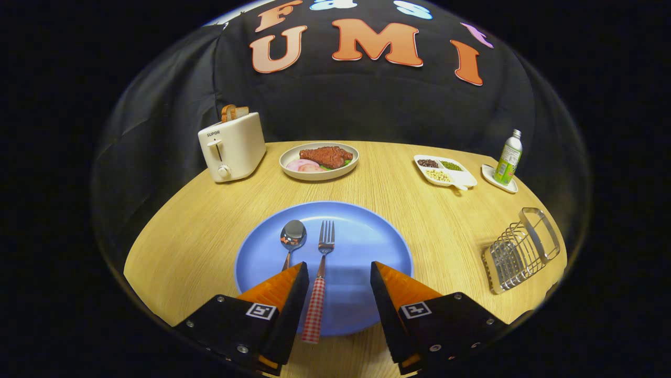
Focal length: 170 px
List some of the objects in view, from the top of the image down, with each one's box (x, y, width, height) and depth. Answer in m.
bread slice: [231, 107, 18, 13]; 0.357 m
white toaster: [198, 112, 68, 70]; 0.336 m
white divided plate: [279, 142, 81, 39]; 0.476 m
fried chicken: [299, 146, 54, 23]; 0.427 m
white divided plate: [414, 155, 63, 32]; 0.348 m
blue plate: [234, 201, 180, 136]; 0.228 m
metal spoon: [280, 220, 27, 51]; 0.225 m

